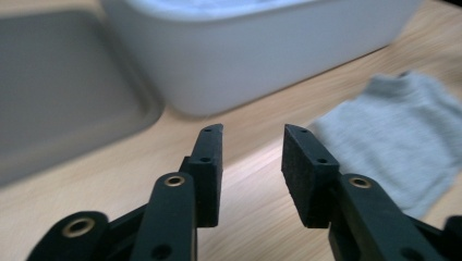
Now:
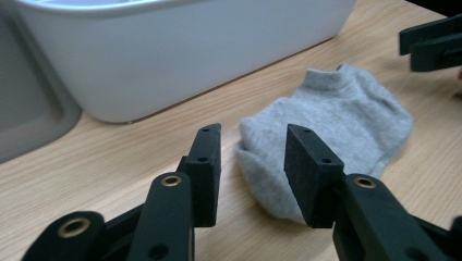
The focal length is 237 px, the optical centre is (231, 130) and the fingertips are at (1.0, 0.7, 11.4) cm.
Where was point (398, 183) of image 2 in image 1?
out of view
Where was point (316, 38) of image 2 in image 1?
[371, 46]
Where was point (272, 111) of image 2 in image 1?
[338, 114]
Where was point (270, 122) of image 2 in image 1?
[338, 124]
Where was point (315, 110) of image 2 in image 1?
[381, 114]
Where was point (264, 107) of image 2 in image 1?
[329, 109]
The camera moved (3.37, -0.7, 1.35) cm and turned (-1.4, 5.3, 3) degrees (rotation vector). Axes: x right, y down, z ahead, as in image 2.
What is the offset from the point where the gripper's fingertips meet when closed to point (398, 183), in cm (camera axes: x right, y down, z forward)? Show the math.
Same point in image 1: out of view, so can't triangulate
Depth by eye: about 15.5 cm
Right of the camera = (x - centre x) * depth / focal length = (398 - 231) * 15.5 / 237 = 10.9 cm
Down from the camera = (y - centre y) * depth / focal length = (183 - 130) * 15.5 / 237 = 3.5 cm
Offset = (right, down, depth) - fingertips = (10.9, 3.5, 15.5) - (1.0, 0.7, 11.4) = (9.9, 2.8, 4.1) cm
Between the fingers? no
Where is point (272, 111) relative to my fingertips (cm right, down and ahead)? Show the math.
Same point in image 1: (338, 114)
Lens distortion: small
With the camera's turn undone = (338, 114) rotated by (1.4, -5.3, -3) degrees = (312, 104)
Disparity in x = 312 - 272 = 40 px
Pixels from centre = 312 - 231 = 81 px
Depth = (focal length * move right - pixels from centre * move ahead) / disparity = (237 * 3.37 - 81 * 1.35) / 40 = (798.69 - 109.35) / 40 = 689.34 / 40 = 17.2 cm
Right of the camera = (x - centre x) * depth / focal length = (272 - 231) * 17.2 / 237 = 3.0 cm
Down from the camera = (y - centre y) * depth / focal length = (111 - 130) * 17.2 / 237 = -1.4 cm
Offset = (right, down, depth) - fingertips = (3.0, -1.4, 17.2) - (1.0, 0.7, 11.4) = (2.0, -2.1, 5.8) cm
Between the fingers? no
